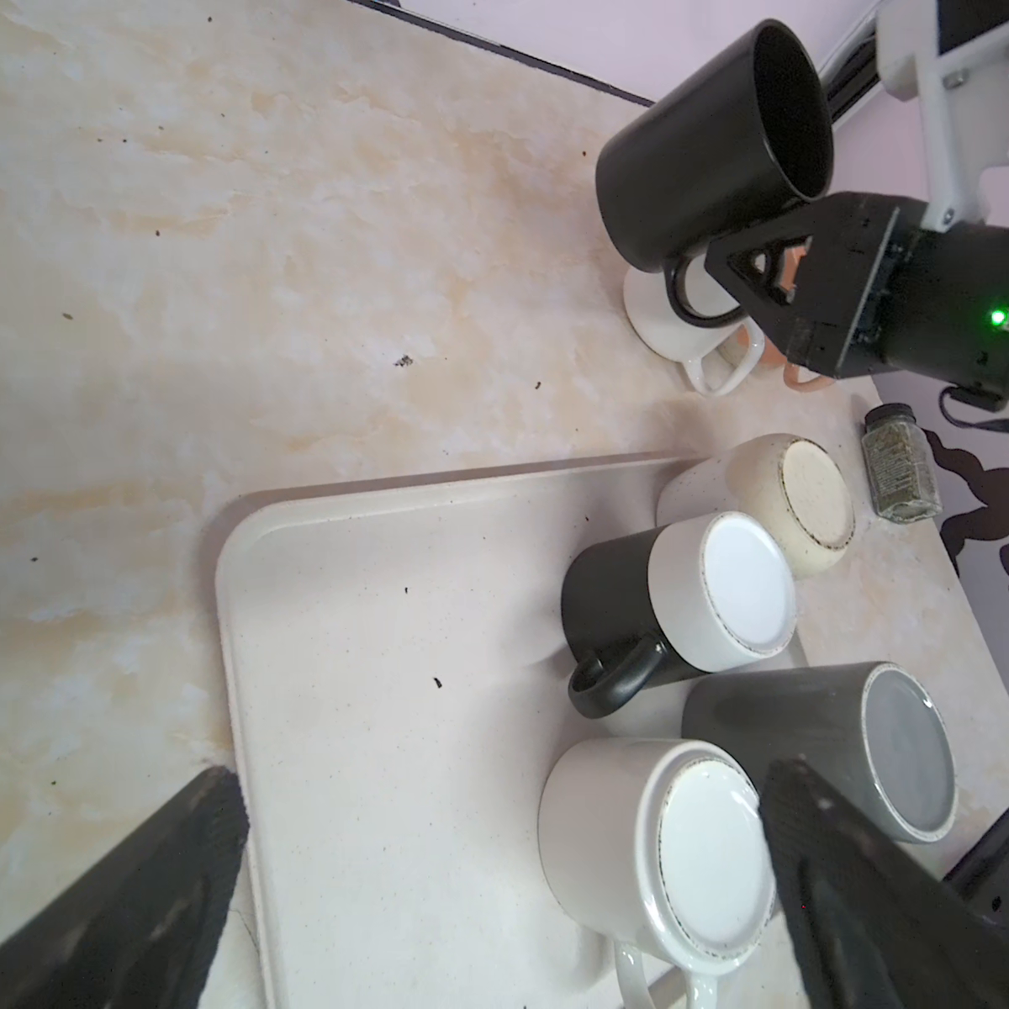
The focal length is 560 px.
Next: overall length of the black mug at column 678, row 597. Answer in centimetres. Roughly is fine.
12 centimetres
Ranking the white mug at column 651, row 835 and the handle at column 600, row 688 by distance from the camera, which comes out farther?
The handle
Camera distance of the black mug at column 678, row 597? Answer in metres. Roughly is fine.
0.27 metres
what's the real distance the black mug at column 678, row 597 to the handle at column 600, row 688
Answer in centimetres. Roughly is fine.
6 centimetres
